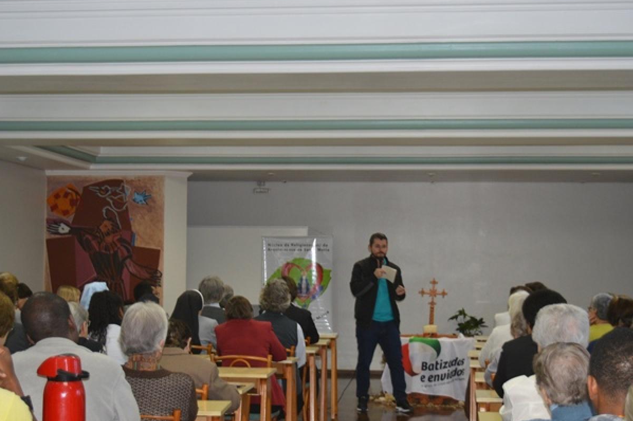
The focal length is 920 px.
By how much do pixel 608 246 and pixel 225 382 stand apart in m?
8.59

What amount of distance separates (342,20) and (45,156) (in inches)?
205

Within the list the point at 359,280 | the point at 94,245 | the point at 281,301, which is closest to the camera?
the point at 281,301

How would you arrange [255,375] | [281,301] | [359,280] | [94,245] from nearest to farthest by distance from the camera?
1. [255,375]
2. [281,301]
3. [359,280]
4. [94,245]

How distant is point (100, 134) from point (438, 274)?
5.98m

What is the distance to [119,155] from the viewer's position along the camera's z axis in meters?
9.89

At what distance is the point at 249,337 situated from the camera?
245 inches

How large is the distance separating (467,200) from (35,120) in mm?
6534

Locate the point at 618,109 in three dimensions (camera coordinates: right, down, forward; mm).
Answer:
(2334, -783, 7192)

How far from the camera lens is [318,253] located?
11.9 metres

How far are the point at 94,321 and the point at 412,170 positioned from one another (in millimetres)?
5171

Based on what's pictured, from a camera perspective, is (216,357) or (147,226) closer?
(216,357)

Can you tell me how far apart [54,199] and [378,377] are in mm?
4721

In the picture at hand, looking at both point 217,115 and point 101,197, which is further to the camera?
point 101,197

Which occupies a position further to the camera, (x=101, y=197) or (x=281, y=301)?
(x=101, y=197)

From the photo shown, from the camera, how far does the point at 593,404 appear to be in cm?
286

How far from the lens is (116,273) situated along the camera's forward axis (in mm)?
10603

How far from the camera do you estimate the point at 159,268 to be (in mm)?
10521

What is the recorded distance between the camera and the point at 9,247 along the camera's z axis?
975 centimetres

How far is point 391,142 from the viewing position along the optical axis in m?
7.94

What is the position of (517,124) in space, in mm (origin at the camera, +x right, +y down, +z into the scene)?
(1581, -674, 7284)

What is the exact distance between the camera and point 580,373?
3097mm

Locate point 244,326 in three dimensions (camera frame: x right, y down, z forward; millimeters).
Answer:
(-489, 785, 6257)
